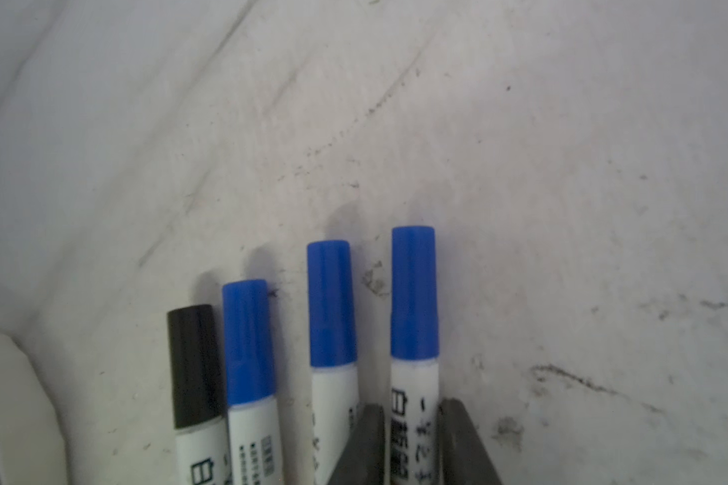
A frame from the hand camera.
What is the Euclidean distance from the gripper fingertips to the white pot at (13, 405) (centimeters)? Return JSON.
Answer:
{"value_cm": 13.9}
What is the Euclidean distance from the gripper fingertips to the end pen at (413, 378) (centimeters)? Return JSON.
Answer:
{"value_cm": 1.4}
